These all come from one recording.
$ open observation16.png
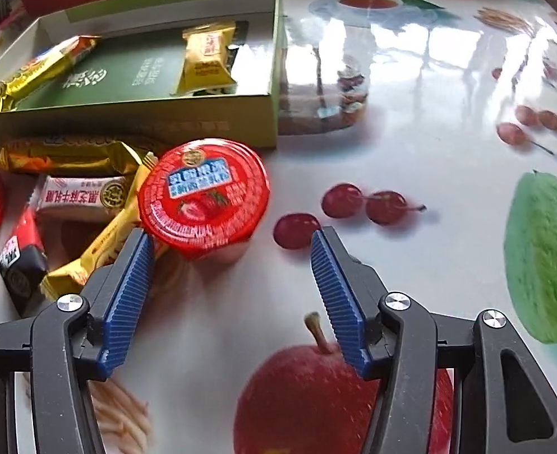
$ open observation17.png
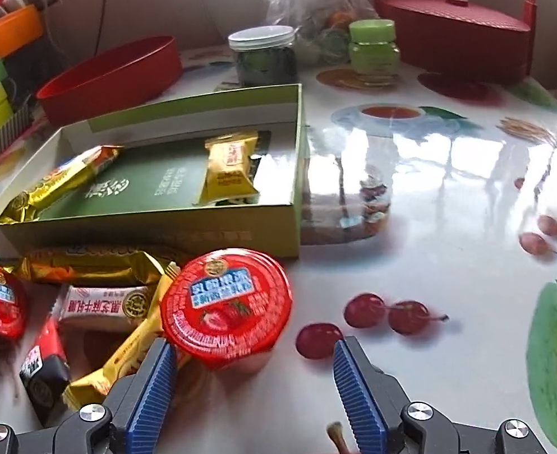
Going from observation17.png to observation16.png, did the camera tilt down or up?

Down.

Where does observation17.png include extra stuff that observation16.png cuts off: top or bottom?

Top.

